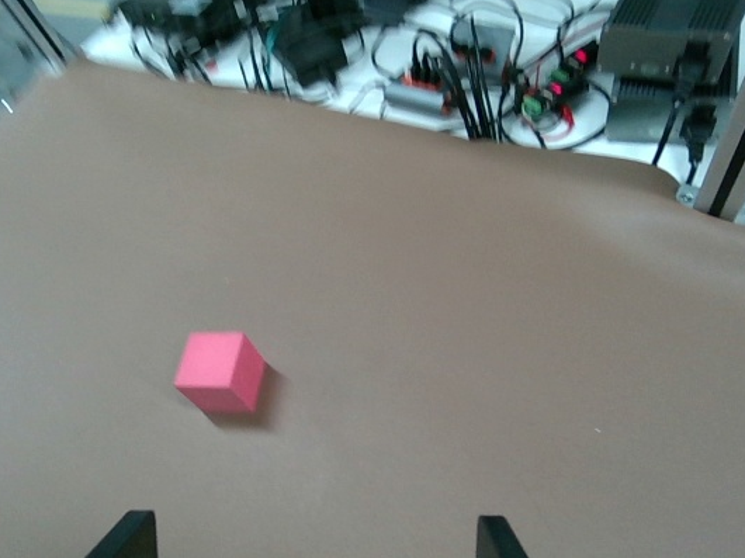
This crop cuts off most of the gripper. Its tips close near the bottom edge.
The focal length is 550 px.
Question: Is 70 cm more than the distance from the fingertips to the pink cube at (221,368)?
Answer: yes

